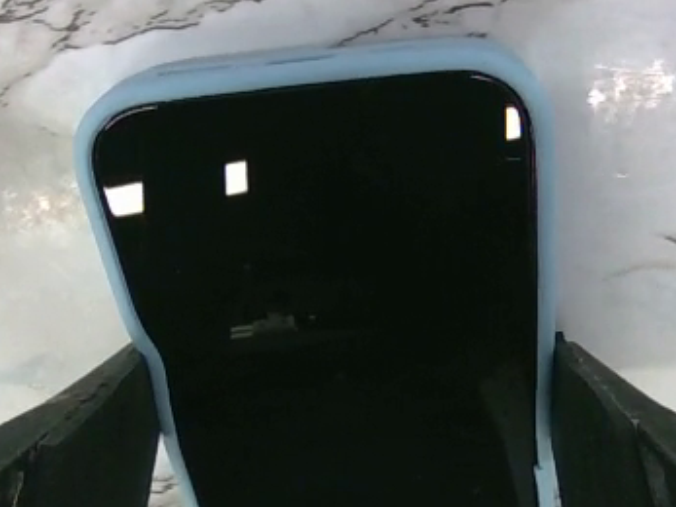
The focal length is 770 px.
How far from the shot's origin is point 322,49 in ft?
0.400

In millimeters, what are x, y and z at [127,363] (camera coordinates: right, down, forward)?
(-36, 19, 134)

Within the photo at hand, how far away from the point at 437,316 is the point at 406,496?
0.042 meters

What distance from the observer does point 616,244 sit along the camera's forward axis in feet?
0.444

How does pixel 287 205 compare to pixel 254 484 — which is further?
pixel 254 484

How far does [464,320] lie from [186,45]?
0.064 metres

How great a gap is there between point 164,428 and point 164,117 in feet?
0.200

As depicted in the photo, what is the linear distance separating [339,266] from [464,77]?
1.45 inches

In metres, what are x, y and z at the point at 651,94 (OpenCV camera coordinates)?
(0.051, -0.026, 0.122)

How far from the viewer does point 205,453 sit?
0.487 ft

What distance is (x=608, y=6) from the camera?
11.6 centimetres

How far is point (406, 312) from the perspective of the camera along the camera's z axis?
13.1 centimetres

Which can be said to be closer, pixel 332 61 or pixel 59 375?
pixel 332 61

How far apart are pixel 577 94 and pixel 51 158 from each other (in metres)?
0.090

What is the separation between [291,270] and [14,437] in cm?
4.9

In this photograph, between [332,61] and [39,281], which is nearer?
[332,61]

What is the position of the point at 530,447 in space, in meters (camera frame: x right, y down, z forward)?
(0.037, 0.037, 0.143)

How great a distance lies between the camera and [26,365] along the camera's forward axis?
15.8 cm

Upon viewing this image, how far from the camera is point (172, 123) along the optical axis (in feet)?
0.393

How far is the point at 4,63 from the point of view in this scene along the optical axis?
128mm

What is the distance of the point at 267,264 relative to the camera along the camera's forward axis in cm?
12.9
